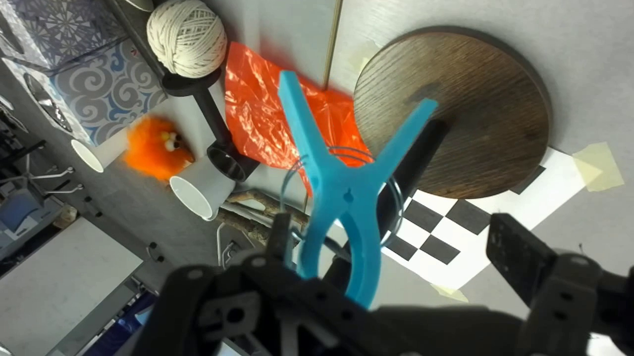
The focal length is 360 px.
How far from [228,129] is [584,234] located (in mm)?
410

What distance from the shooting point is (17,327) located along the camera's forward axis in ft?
14.008

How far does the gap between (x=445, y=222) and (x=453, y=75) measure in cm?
18.7

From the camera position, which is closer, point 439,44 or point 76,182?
point 439,44

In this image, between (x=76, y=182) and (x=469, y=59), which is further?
(x=76, y=182)

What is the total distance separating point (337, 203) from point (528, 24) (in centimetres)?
19.3

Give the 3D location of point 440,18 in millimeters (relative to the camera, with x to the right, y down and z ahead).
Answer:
(91, -120, 271)

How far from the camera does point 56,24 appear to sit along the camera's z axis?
389mm

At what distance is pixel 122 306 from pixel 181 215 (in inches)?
86.23

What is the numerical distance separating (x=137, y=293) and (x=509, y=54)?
5.515 meters

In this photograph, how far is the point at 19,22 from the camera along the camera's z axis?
367mm

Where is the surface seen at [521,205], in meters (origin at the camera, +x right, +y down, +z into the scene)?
(0.188, 0.025, 0.337)

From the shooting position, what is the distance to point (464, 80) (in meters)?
0.277

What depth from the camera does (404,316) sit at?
9.4 cm

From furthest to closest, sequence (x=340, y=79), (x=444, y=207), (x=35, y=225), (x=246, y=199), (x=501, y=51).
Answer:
(x=35, y=225) > (x=246, y=199) > (x=444, y=207) > (x=340, y=79) > (x=501, y=51)

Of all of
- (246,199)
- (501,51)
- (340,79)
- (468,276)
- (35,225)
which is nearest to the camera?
(501,51)

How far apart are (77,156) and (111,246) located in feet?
4.520

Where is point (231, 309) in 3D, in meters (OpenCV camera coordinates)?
(-0.026, 0.040, 0.111)

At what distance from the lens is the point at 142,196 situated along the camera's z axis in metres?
3.804

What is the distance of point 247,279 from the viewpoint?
10.9 cm

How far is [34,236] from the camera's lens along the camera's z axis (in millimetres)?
4848

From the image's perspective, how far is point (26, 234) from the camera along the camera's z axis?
15.617 ft

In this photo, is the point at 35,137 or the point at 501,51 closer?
the point at 501,51
